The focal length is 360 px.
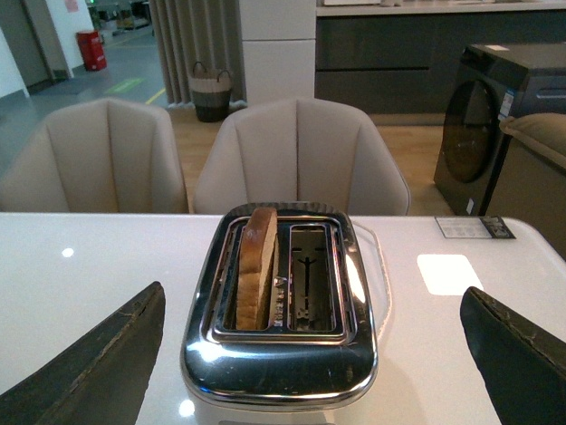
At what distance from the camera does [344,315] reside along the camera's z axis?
0.30 meters

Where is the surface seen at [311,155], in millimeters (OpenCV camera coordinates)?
(72, -143, 905)

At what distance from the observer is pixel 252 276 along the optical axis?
29.9cm

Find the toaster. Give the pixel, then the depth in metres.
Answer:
[283,349], 0.268 metres

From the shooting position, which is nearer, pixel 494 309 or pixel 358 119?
pixel 494 309

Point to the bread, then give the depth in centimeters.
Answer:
[257,267], 29.8 centimeters

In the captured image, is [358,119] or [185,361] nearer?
[185,361]

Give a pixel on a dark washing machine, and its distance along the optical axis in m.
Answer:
(500,121), 1.633 m

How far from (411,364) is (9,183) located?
3.229ft

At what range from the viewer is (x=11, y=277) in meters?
0.63

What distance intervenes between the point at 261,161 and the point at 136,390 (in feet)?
2.70

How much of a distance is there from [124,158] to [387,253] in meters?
0.71

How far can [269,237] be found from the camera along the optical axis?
32.8cm

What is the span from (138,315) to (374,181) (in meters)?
0.83

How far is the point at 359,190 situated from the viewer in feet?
2.94

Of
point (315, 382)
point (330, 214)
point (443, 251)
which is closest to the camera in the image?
point (315, 382)

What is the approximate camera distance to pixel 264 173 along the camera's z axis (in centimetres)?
89.9

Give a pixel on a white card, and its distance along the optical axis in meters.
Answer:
(473, 226), 0.729 meters

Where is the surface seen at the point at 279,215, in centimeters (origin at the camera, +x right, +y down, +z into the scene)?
(-0.4, 0.3, 41.6)

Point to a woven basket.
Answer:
(212, 90)

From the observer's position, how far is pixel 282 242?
0.38 metres

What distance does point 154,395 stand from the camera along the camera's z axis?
438 mm
